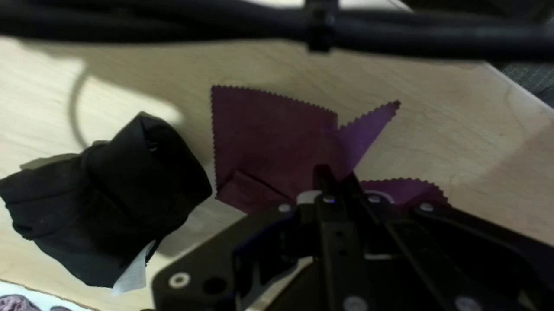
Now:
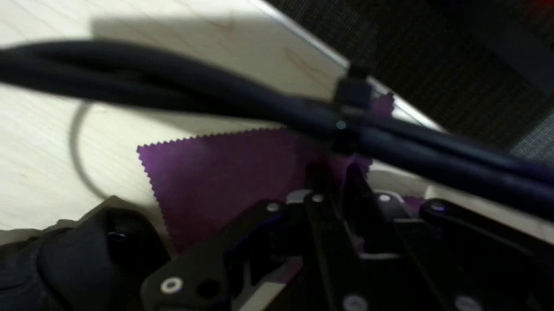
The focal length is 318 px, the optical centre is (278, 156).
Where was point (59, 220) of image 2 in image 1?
[93, 142]
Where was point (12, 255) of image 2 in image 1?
[62, 167]
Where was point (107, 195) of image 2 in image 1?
[135, 112]
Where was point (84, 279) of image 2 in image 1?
[130, 176]
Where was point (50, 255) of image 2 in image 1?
[97, 162]
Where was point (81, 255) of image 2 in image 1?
[125, 156]
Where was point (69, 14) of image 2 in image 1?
out of view
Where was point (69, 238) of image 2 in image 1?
[112, 145]
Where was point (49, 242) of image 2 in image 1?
[92, 153]
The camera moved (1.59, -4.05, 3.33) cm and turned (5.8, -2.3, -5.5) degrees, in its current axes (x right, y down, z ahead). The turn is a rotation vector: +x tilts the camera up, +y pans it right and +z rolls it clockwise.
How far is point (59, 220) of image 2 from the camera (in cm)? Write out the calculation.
Same point in image 1: (93, 142)
Lens distortion: small
With the camera's turn undone = (93, 142) rotated by (-5.8, 2.3, 5.5) degrees = (111, 157)
Parallax in y = 157 - 220 = -63 px
Pixels from centre = 157 - 156 = 1 px
Depth = (focal length * move down - pixels from centre * move ahead) / parallax = (318 * (-4.05) - 1 * 3.33) / (-63) = (-1287.9 - 3.33) / (-63) = -1291.23 / (-63) = 20.5 cm
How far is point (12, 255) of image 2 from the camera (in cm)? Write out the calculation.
Same point in image 1: (62, 167)
Lens distortion: small
With the camera's turn undone = (62, 167) rotated by (-5.8, 2.3, 5.5) degrees = (78, 179)
Parallax in y = 179 - 255 = -76 px
Pixels from centre = 179 - 156 = 23 px
Depth = (focal length * move down - pixels from centre * move ahead) / parallax = (318 * (-4.05) - 23 * 3.33) / (-76) = (-1287.9 - 76.59) / (-76) = -1364.49 / (-76) = 18.0 cm
